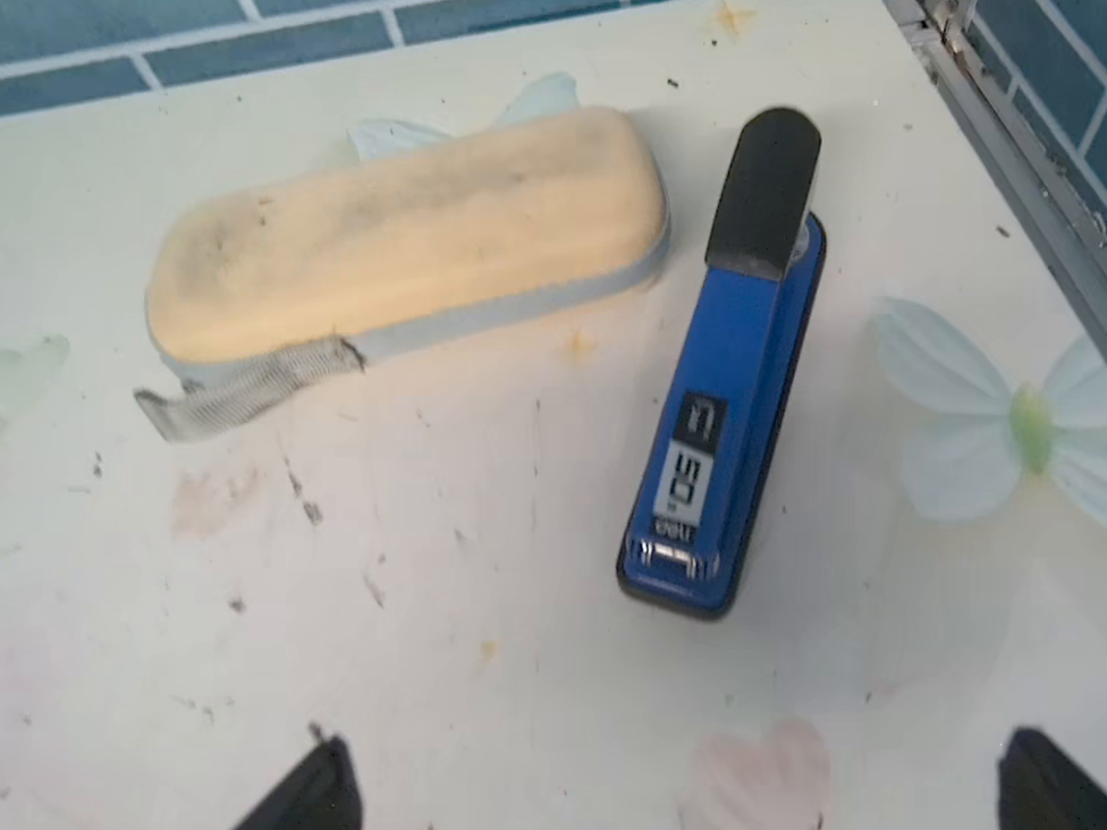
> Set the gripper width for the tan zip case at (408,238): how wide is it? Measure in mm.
about 70 millimetres
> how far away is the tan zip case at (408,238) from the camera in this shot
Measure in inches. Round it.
about 10 inches
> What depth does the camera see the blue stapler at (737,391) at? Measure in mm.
about 231 millimetres
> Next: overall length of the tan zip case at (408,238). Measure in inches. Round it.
about 7 inches
